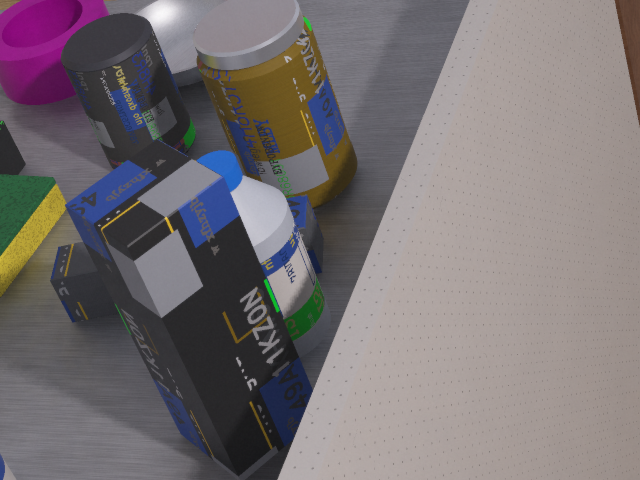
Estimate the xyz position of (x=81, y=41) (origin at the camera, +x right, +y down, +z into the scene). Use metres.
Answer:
(-0.183, -0.152, 1.194)

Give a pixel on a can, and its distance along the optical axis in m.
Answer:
(126, 87), 1.174 m

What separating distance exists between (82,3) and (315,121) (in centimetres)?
37.3

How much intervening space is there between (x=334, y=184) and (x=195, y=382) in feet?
0.893

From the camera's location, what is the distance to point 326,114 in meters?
1.099

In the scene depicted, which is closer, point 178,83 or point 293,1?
point 293,1

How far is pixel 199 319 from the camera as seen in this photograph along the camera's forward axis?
88.0cm

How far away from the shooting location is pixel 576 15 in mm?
1199

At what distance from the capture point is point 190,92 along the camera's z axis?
130.5 cm

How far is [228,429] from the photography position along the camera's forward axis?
36.44 inches

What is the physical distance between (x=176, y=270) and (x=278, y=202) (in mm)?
137

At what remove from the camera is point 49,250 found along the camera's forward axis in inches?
46.90

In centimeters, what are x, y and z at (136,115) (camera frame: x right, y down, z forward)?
(-14.0, -9.5, 119.0)

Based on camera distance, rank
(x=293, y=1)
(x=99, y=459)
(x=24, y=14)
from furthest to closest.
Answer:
(x=24, y=14), (x=293, y=1), (x=99, y=459)

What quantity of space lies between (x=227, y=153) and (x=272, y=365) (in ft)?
0.447

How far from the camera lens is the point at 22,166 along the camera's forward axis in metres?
1.288

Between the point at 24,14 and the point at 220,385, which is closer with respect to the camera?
the point at 220,385

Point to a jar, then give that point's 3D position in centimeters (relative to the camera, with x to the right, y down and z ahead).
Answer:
(275, 98), at (-3.0, -9.7, 106.6)

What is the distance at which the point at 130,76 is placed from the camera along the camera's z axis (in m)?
1.171
